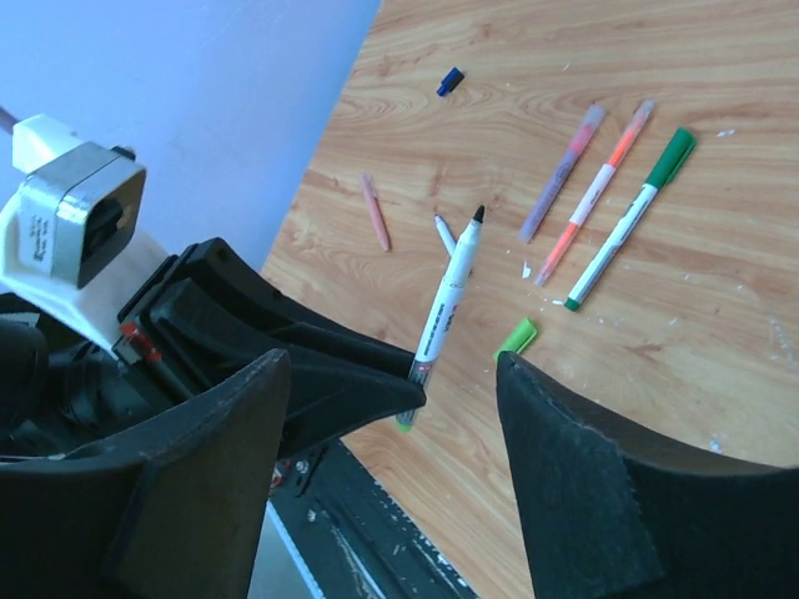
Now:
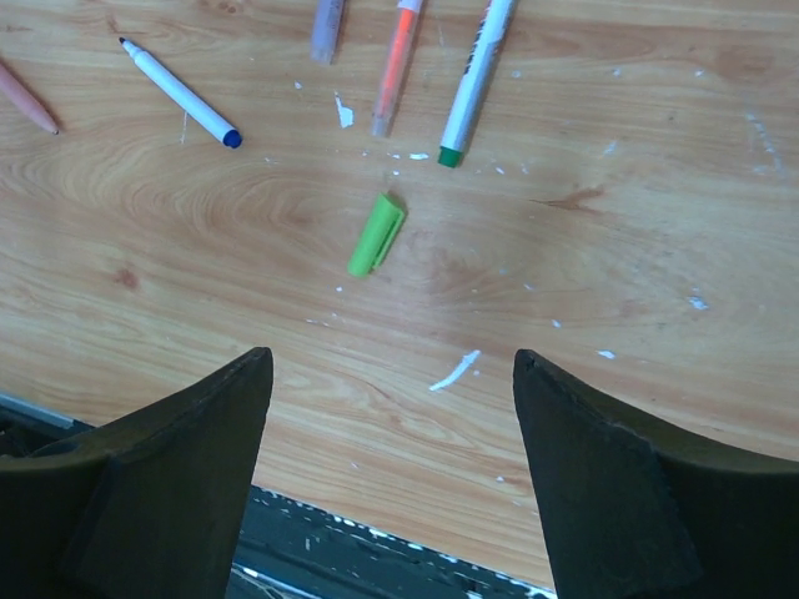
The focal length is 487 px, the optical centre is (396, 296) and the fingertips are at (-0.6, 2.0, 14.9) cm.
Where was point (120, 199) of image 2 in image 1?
[398, 291]
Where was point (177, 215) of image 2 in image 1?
[421, 306]
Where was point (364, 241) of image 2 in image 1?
[507, 343]
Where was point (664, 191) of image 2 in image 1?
[704, 357]
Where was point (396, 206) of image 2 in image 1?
[534, 327]
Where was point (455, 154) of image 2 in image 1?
[575, 303]
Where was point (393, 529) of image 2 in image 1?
[453, 560]
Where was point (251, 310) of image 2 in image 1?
[435, 371]
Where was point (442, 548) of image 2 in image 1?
[479, 591]
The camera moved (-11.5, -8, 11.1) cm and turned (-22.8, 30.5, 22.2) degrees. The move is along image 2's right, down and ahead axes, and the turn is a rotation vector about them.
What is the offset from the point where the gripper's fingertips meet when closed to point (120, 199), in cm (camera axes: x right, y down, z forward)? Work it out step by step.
Same point in image 1: (398, 291)
Lens distortion: small
Without the rotation = (398, 291) rotated by (22.8, -30.5, -22.2) degrees = (53, 127)
Disparity in y = 127 - 199 = -72 px
Pixels from centre = 127 - 296 = -169 px
Depth = (focal length * move down - pixels from centre * move ahead) / disparity = (487 * (-8) - (-169) * 11.1) / (-72) = (-3896 - (-1875.9)) / (-72) = -2020.1 / (-72) = 28.1 cm
Right of the camera ~ -16.1 cm
Down from the camera ~ -5.7 cm
From the fingertips = (right, down, depth) - fingertips = (-16.1, -5.7, 28.1) - (-0.6, 2.0, 14.9) = (-15.5, -7.7, 13.2) cm
If I closed now, would that point be between the fingertips? no
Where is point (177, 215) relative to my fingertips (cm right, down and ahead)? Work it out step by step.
Same point in image 1: (421, 306)
Lens distortion: small
Without the rotation = (421, 306) rotated by (22.8, -30.5, -22.2) degrees = (94, 137)
Disparity in x = 94 - 177 = -83 px
Pixels from centre = 94 - 396 = -302 px
Depth = (focal length * move right - pixels from centre * move ahead) / disparity = (487 * (-11.5) - (-302) * 11.1) / (-83) = (-5600.5 - (-3352.2)) / (-83) = -2248.3 / (-83) = 27.1 cm
Right of the camera = (x - centre x) * depth / focal length = (177 - 396) * 27.1 / 487 = -12.2 cm
Down from the camera = (y - centre y) * depth / focal length = (215 - 296) * 27.1 / 487 = -4.5 cm
From the fingertips = (right, down, depth) - fingertips = (-12.2, -4.5, 27.1) - (-0.6, 2.0, 14.9) = (-11.6, -6.5, 12.2) cm
If I closed now, would that point be between the fingertips? no
